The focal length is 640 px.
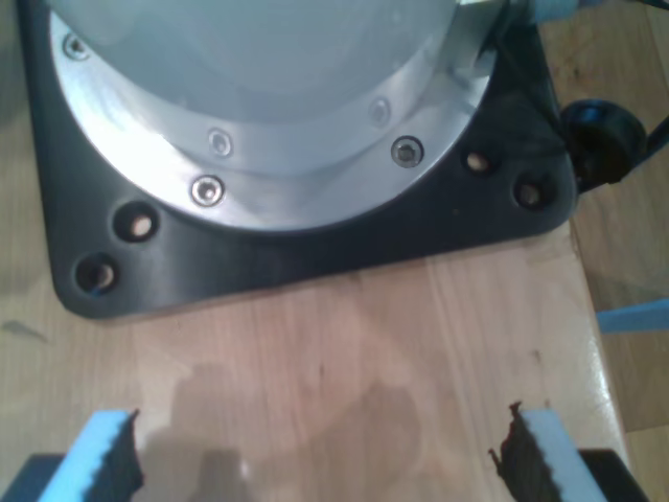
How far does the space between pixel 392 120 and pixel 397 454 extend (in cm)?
9.5

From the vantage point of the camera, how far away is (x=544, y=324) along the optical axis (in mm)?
178

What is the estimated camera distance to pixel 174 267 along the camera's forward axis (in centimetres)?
17.7

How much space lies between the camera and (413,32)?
0.091m

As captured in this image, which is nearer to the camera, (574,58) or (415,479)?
(415,479)

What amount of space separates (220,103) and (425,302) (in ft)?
0.318

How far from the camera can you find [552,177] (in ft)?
0.589

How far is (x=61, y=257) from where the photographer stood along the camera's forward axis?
0.176 m

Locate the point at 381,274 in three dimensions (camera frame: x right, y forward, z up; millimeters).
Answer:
(13, 180, -5)

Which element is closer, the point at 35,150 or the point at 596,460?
the point at 596,460

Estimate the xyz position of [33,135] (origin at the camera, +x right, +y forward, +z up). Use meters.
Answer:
(-0.085, 0.181, 0.034)

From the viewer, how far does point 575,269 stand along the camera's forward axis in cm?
18.1

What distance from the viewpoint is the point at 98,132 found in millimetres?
167

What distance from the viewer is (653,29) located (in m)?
1.083

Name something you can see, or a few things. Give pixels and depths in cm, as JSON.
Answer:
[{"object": "black arm base plate", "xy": [315, 241], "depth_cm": 16.5}]

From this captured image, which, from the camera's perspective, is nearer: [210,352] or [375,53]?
[375,53]

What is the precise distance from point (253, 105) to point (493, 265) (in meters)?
0.102

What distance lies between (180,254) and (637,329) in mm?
854
